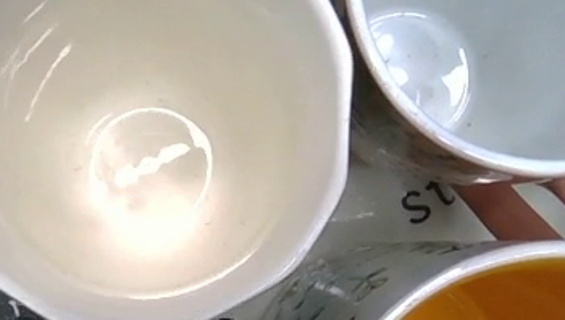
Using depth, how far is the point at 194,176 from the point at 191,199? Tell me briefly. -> approx 0.005 m
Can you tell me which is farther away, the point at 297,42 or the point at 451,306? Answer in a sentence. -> The more distant is the point at 451,306.
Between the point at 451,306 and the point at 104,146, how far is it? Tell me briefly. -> 0.145 m
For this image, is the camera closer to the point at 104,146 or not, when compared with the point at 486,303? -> yes
